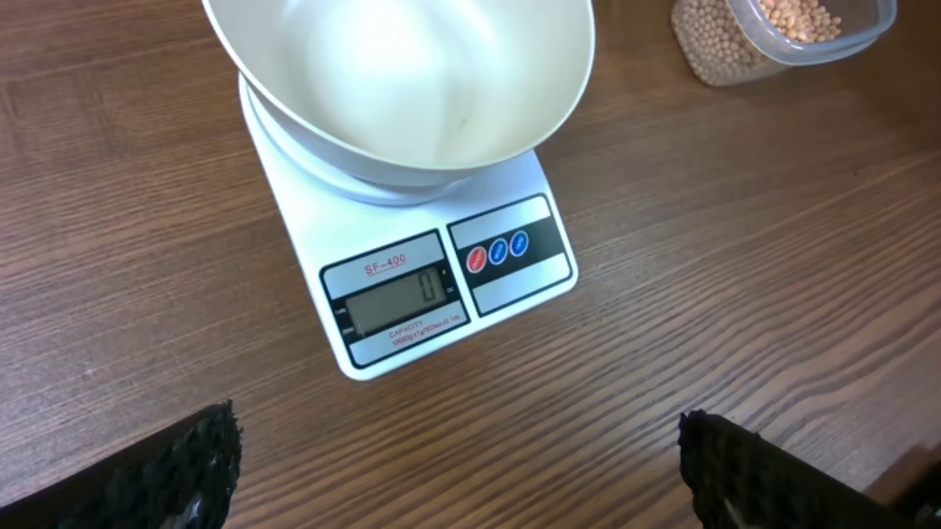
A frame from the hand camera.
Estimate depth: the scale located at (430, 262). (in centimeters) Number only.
26.1
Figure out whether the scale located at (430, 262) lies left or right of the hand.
left
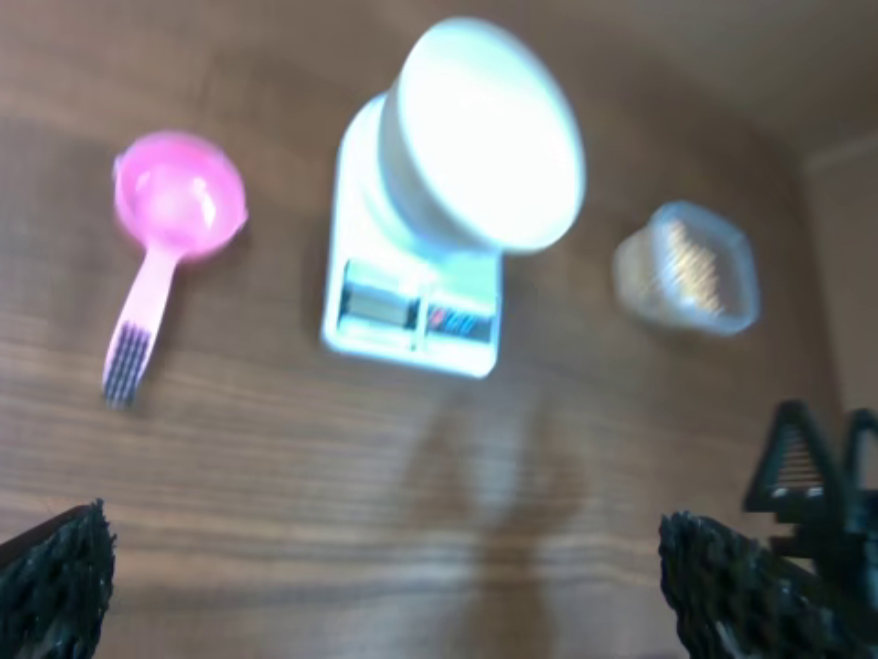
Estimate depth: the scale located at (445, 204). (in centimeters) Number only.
37.1
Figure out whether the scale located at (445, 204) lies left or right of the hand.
right
